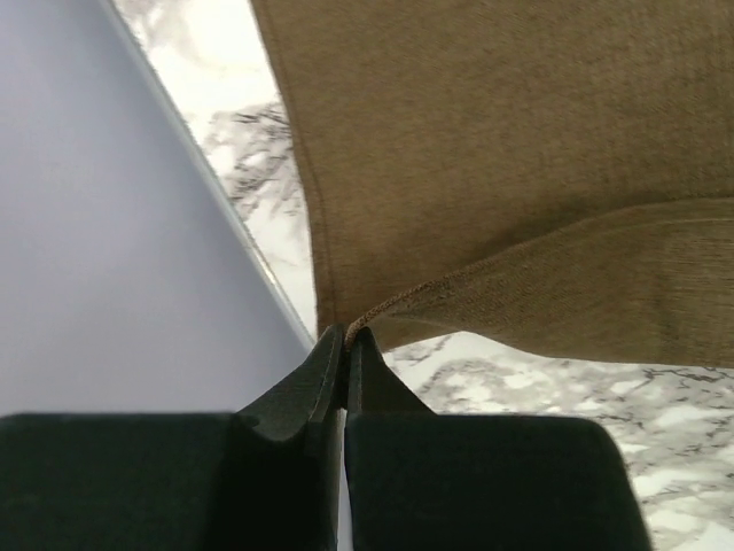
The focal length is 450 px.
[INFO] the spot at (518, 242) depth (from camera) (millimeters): 212
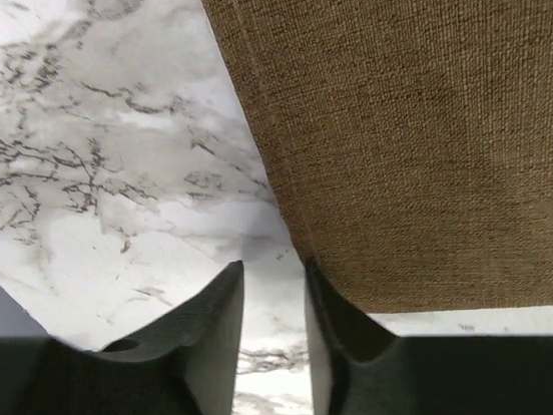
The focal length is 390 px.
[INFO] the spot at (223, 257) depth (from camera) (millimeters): 159
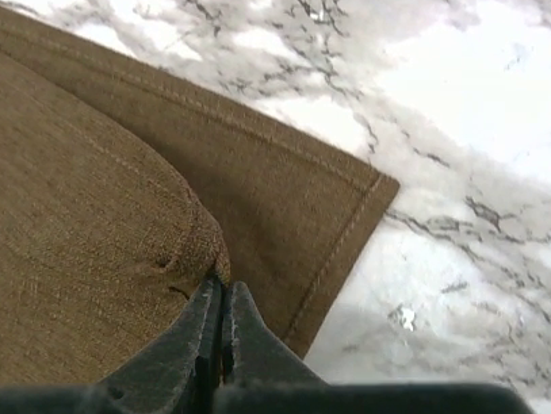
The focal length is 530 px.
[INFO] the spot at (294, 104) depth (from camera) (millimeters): 200
